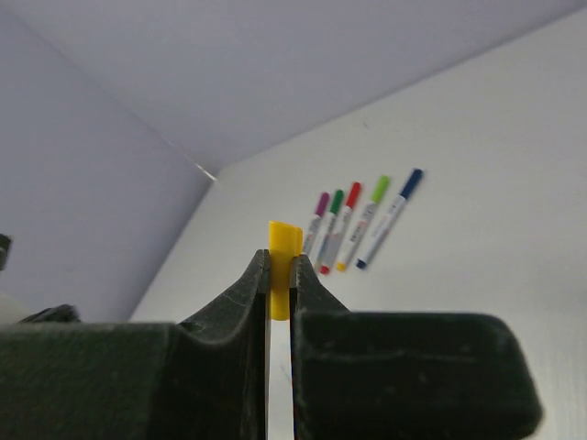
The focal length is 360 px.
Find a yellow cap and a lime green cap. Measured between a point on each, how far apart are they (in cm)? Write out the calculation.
Yellow cap: at (284, 236), depth ≈ 14.4 cm
Lime green cap: at (383, 181), depth ≈ 47.0 cm
Offset in the image plane ≈ 12.7 cm
Depth offset = 47.0 − 14.4 = 32.6 cm
Distance = √(offset in the image plane² + depth offset²) = √(12.7² + 32.6²) = 35.0 cm
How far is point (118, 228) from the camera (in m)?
0.809
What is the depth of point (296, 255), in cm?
14.1
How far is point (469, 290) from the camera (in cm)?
30.9
